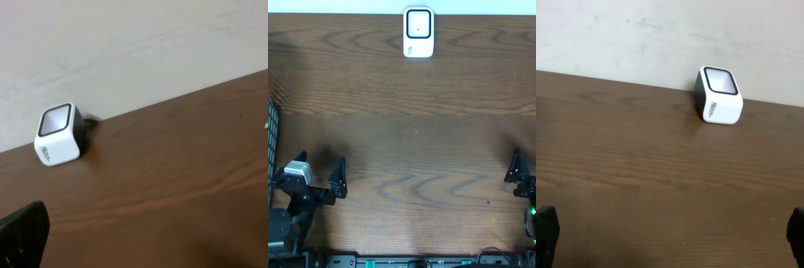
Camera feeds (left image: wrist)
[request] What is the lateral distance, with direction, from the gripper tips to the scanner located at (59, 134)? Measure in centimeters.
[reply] 20.5 cm left
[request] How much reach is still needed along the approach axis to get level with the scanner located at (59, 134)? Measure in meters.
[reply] 0.350 m
